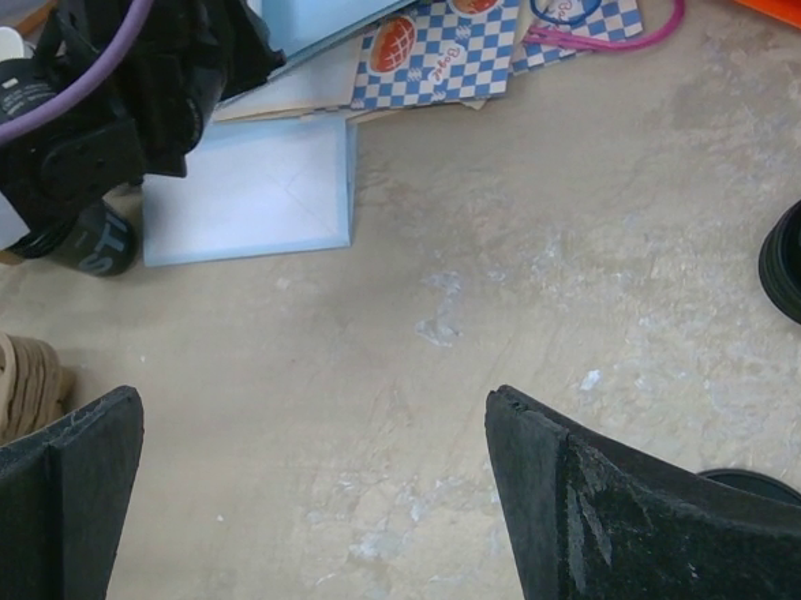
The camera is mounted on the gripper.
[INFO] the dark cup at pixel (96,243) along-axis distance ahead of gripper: 31 cm
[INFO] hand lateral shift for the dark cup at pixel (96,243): Left 20 cm
